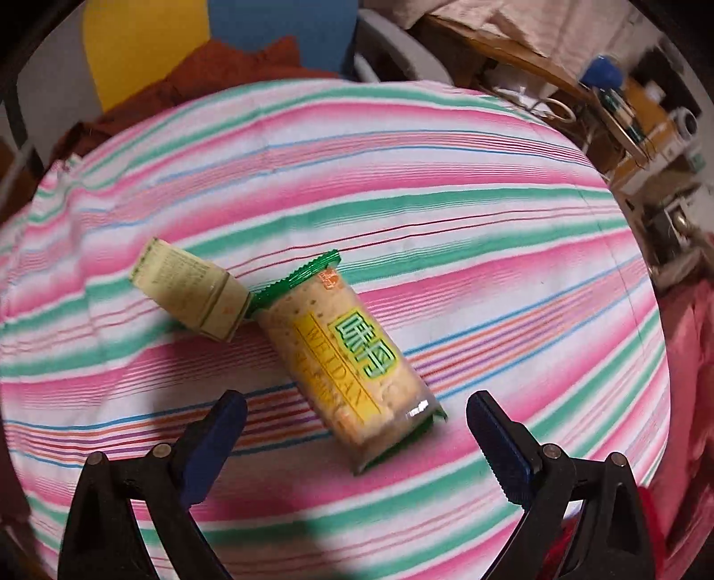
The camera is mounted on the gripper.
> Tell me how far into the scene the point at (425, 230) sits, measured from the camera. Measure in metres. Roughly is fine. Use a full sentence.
Seen from the camera, the point at (425, 230) lies at a depth of 0.16m.
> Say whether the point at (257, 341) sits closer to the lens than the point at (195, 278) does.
No
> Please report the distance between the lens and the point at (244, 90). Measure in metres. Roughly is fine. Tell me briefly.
The scene depth at the point at (244, 90) is 0.19m.
